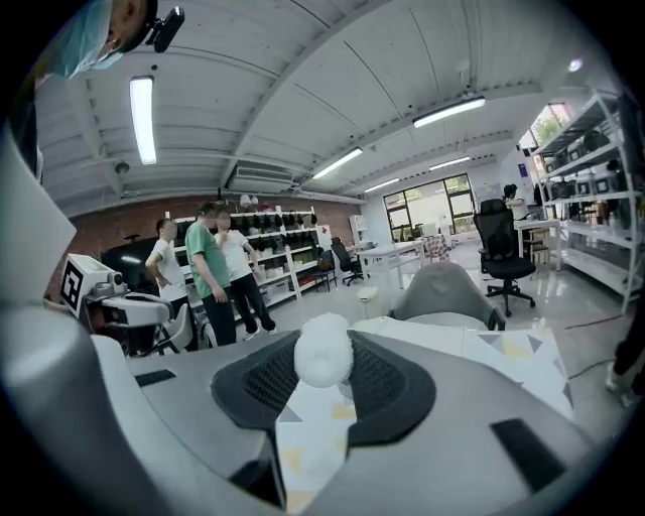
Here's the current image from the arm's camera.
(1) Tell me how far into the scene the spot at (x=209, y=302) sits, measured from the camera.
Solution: 1.0 m
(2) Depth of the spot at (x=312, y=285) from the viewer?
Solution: 3.8 m
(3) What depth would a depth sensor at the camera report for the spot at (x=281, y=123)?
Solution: 1.8 m
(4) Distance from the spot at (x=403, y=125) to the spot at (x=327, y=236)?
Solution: 3.0 m
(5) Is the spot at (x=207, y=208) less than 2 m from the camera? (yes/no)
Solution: yes
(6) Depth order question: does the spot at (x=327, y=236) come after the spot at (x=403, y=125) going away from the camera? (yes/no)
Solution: yes
